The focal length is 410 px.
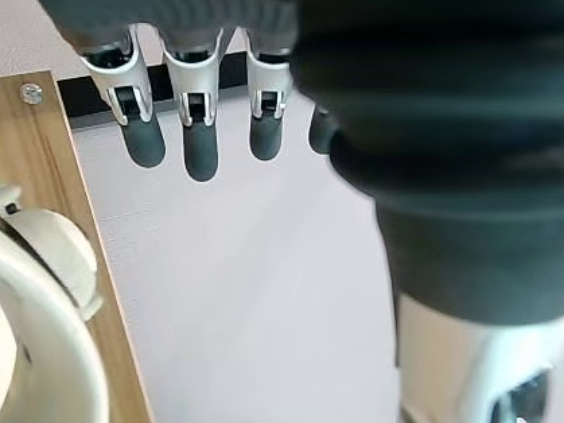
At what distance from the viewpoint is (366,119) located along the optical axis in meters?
0.057

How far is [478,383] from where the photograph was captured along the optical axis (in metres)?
0.066

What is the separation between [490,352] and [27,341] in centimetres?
10.0

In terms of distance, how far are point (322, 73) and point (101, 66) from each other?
0.073 meters

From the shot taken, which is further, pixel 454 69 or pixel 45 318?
pixel 45 318

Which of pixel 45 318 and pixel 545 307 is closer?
pixel 545 307

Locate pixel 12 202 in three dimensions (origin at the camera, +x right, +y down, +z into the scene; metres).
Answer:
(-0.069, -0.002, 0.097)

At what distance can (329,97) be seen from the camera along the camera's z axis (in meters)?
0.059

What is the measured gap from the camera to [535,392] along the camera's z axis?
6.9cm

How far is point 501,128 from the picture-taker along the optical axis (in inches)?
2.04

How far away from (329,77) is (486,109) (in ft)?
0.064

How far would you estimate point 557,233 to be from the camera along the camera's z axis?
0.056 m

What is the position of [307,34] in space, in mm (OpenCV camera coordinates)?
(3, -25, 59)

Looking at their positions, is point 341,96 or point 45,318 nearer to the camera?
point 341,96

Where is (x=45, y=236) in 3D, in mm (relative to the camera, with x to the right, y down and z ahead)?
(-59, 6, 94)

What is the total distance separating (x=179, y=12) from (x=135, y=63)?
0.047 m

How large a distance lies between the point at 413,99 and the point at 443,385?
4.6cm

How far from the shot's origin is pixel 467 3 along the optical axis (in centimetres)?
4.8

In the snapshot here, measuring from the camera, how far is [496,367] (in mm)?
64

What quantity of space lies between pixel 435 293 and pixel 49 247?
0.085m

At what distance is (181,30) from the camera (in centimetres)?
7.6
